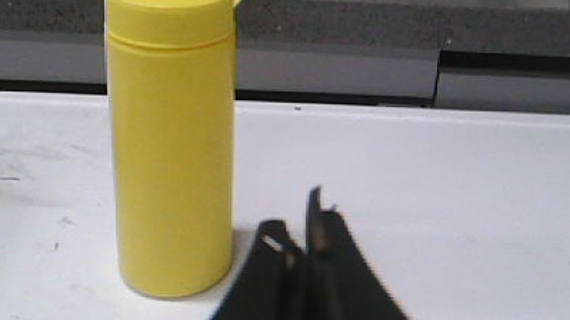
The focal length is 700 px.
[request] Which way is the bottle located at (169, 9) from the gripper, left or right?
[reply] Left
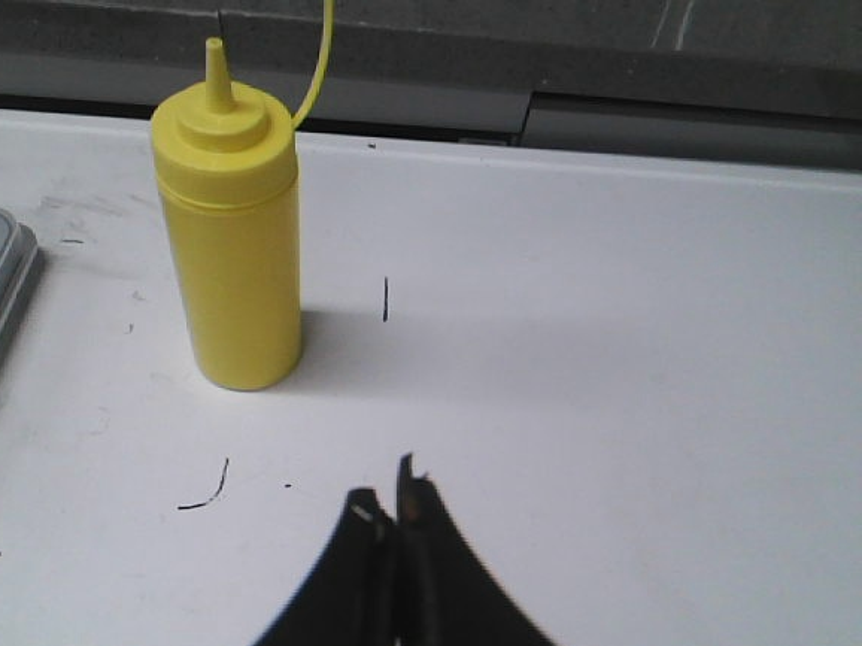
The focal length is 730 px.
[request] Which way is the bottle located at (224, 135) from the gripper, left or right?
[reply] Left
